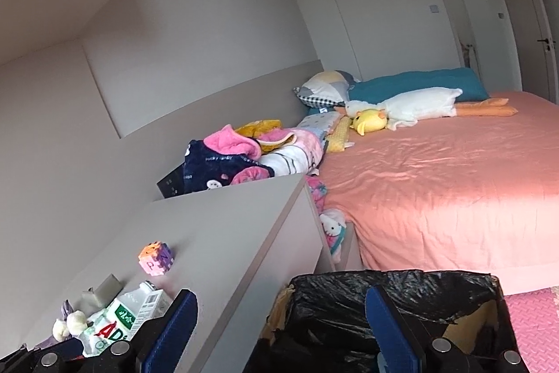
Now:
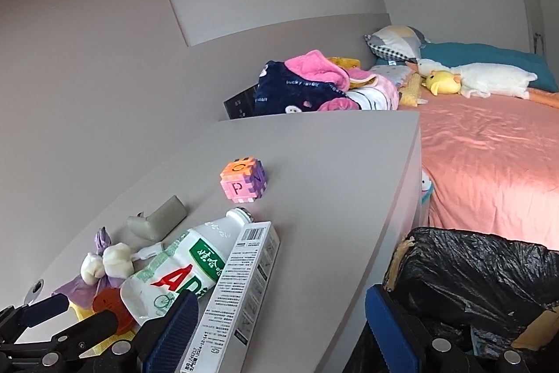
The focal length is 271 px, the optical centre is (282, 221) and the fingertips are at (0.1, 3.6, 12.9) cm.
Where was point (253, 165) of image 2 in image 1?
[159, 247]
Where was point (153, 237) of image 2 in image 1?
[99, 305]
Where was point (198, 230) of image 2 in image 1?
[119, 299]
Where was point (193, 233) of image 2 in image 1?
[116, 301]
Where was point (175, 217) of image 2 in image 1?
[113, 290]
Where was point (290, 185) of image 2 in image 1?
[188, 259]
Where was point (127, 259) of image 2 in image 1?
[83, 322]
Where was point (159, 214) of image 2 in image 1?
[101, 288]
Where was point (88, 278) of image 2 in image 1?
[58, 337]
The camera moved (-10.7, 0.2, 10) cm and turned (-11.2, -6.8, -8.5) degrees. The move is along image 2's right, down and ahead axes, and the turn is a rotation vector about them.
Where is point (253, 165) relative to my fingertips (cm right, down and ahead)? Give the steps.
Same point in image 1: (159, 247)
Lens distortion: too large to triangulate
Depth by eye ≈ 30.1 cm
Right of the camera ≈ -3.2 cm
Down from the camera ≈ -6.4 cm
From the fingertips = (right, down, depth) - fingertips = (-3.2, -6.4, 30.1) - (0.1, 3.6, 12.9) = (-3.3, -10.0, 17.2) cm
Would the fingertips close on that exact spot? no
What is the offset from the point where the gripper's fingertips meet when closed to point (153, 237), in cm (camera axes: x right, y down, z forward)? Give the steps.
Same point in image 1: (99, 305)
Lens distortion: too large to triangulate
Depth by eye ≈ 29.6 cm
Right of the camera ≈ -15.3 cm
Down from the camera ≈ 1.9 cm
From the fingertips = (right, down, depth) - fingertips = (-15.3, 1.9, 29.6) - (0.1, 3.6, 12.9) = (-15.4, -1.7, 16.7) cm
Would the fingertips close on that exact spot? no
